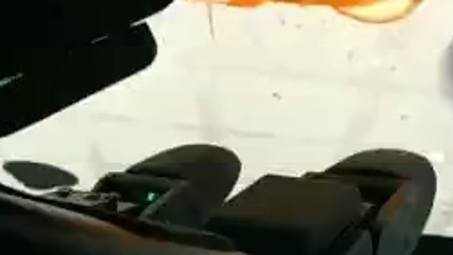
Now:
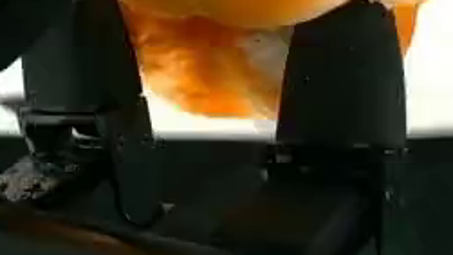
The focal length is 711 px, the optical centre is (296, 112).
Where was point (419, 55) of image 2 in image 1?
hidden
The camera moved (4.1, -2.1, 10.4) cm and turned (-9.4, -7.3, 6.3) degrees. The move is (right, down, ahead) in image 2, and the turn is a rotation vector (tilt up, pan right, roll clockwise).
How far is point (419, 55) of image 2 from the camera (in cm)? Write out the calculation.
Match in image 1: hidden, so can't triangulate
Depth by eye ≈ 31.6 cm
